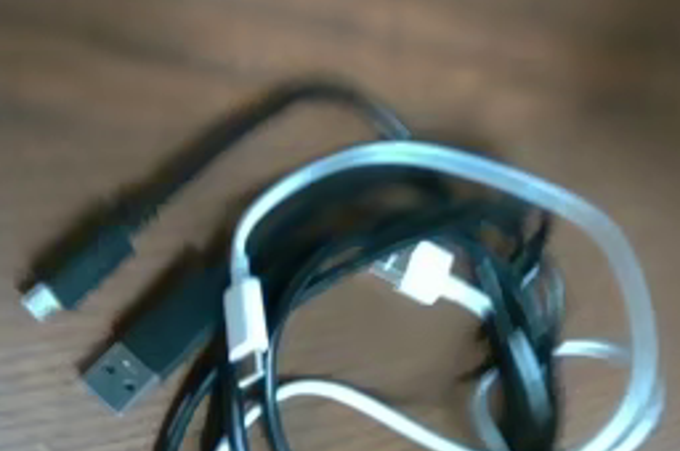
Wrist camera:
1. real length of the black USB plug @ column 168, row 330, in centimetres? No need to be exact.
approx. 4 cm
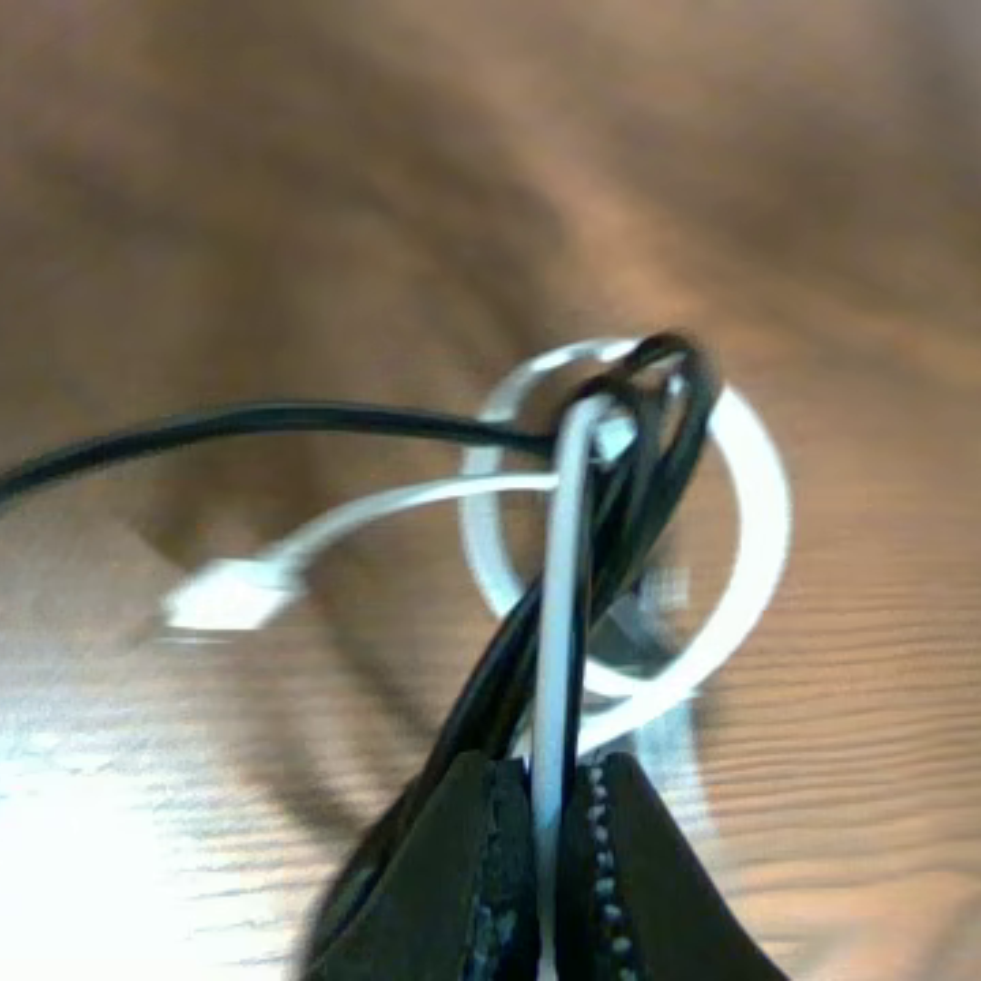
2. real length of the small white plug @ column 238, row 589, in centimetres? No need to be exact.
approx. 3 cm
